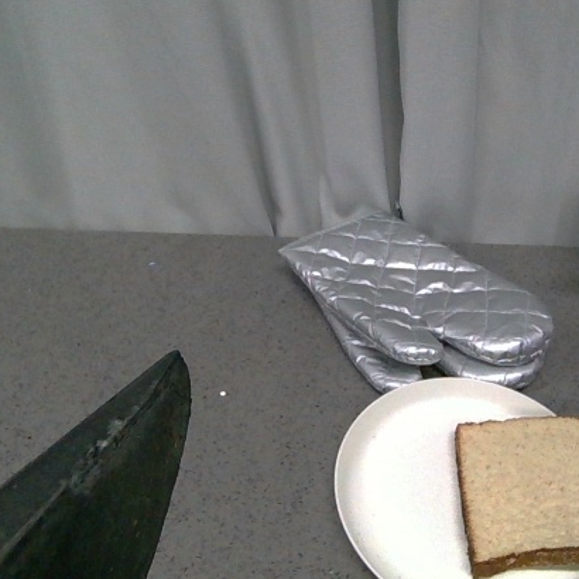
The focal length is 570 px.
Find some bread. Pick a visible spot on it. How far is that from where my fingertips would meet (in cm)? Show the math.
Where the fingertips would meet: at (422, 363), depth ≈ 10.2 cm
Bread: at (564, 490), depth ≈ 37.0 cm
Forward = object depth - fingertip depth = 37.0 - 10.2 = 26.8 cm
Right of the fingertips ≈ 12.1 cm
Down from the fingertips ≈ 13.3 cm
Straight-line distance = √(forward² + right² + down²) = √(26.8² + 12.1² + 13.3²) = 32.3 cm
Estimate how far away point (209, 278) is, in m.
0.61
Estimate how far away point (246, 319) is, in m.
0.55
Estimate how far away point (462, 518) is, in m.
0.38
